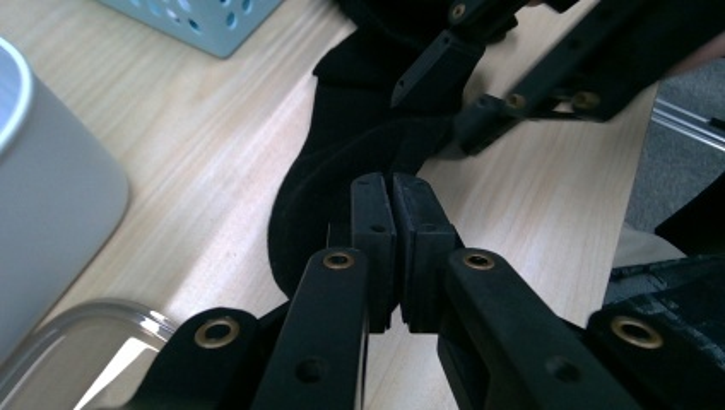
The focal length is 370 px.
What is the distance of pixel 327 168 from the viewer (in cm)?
17.7

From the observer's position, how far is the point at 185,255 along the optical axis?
179 mm

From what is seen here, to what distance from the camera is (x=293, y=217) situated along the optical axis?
173mm

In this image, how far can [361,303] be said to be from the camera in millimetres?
64

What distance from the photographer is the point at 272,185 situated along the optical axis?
0.643 ft

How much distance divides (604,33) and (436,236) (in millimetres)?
84

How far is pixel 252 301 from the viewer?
0.562ft

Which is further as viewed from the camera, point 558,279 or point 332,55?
point 332,55

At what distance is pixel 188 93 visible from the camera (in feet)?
0.712

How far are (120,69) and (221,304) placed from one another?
16.0 centimetres

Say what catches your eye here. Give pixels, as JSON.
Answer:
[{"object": "sock", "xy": [359, 128]}]

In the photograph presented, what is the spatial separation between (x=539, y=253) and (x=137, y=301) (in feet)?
0.639

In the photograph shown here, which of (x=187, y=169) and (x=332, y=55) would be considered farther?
(x=332, y=55)

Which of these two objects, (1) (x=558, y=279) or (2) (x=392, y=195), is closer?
(2) (x=392, y=195)

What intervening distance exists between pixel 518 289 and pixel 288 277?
12.1cm

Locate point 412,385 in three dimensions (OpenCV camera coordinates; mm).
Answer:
(22, 78, 160)

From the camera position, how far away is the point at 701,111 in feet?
3.313

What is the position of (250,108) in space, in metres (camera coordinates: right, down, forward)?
(-0.065, -0.056, 0.215)
